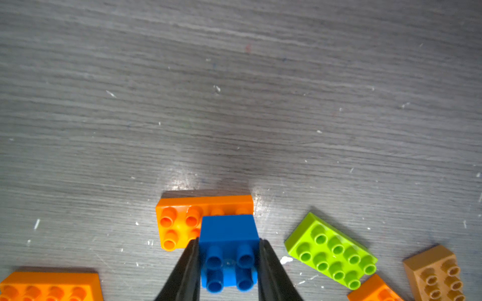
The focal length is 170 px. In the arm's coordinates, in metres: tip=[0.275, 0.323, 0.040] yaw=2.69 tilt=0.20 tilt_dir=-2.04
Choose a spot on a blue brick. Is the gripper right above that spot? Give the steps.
Blue brick: pixel (227, 229)
Going straight down, the gripper lands at: (235, 247)
Offset right in the picture ≈ -0.004 m
Offset up in the picture ≈ 0.010 m
Picture right, in the arm's axes = (cos(yaw), sin(yaw)) = (cos(2.69), sin(2.69)) = (-0.900, 0.436)
Picture up, in the arm's axes = (-sin(yaw), cos(yaw)) = (-0.436, -0.900)
Move = offset right * picture right + offset up * picture up = -0.004 * (-0.900, 0.436) + 0.010 * (-0.436, -0.900) = (-0.001, -0.011) m
Goal = tip + move = (0.275, 0.323) + (-0.001, -0.011) = (0.274, 0.312) m
Distance to move = sqrt((-0.001)^2 + (-0.011)^2) = 0.011 m
Lined up (within 0.02 m)? 0.011 < 0.02, so yes
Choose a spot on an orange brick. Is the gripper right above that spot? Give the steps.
Orange brick: pixel (177, 221)
Going straight down, the gripper lands at: (235, 247)
Offset right in the picture ≈ -0.038 m
Offset up in the picture ≈ 0.004 m
Picture right, in the arm's axes = (cos(yaw), sin(yaw)) = (cos(2.69), sin(2.69)) = (-0.900, 0.436)
Picture up, in the arm's axes = (-sin(yaw), cos(yaw)) = (-0.436, -0.900)
Move = offset right * picture right + offset up * picture up = -0.038 * (-0.900, 0.436) + 0.004 * (-0.436, -0.900) = (0.032, -0.020) m
Goal = tip + move = (0.275, 0.323) + (0.032, -0.020) = (0.307, 0.303) m
Distance to move = sqrt(0.032^2 + (-0.020)^2) = 0.038 m
Lined up (within 0.02 m)? 0.038 >= 0.02, so no
